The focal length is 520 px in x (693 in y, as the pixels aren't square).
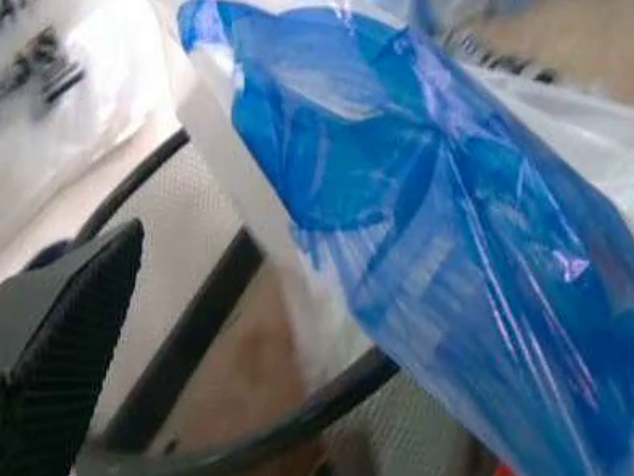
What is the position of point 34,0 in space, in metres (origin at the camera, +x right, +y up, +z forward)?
(-0.238, 0.150, 0.430)

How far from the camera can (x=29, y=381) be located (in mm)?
78

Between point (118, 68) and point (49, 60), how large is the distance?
0.066 metres

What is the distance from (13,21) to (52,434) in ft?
1.394

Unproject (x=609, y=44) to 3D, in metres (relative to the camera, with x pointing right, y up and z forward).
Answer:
(0.391, 0.194, 0.700)

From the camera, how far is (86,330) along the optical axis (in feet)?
0.315

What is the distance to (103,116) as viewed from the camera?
49.1 centimetres

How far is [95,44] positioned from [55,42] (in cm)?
3.7

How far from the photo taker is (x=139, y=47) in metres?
0.529

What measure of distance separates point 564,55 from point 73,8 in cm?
62.2

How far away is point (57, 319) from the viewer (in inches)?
3.39

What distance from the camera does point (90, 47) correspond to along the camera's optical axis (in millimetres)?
473

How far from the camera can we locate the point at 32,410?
0.258 feet

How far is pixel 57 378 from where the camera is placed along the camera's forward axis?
0.280 ft

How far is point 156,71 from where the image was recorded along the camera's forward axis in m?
0.555

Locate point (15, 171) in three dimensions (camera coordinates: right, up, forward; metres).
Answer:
(-0.256, 0.042, 0.435)
